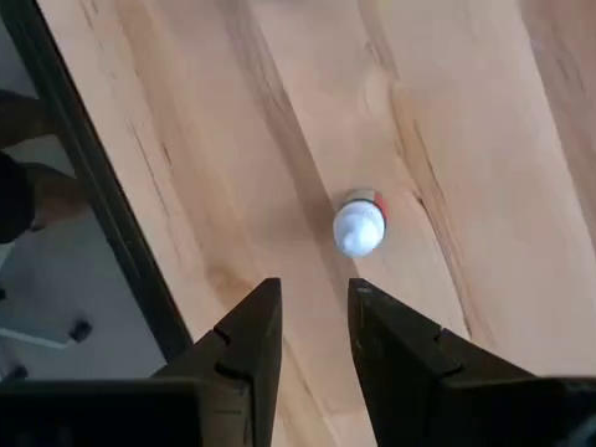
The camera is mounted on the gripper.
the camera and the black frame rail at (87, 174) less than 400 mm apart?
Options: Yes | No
Yes

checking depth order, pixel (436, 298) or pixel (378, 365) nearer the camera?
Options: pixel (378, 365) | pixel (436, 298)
pixel (378, 365)

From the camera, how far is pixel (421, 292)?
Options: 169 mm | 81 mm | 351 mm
169 mm

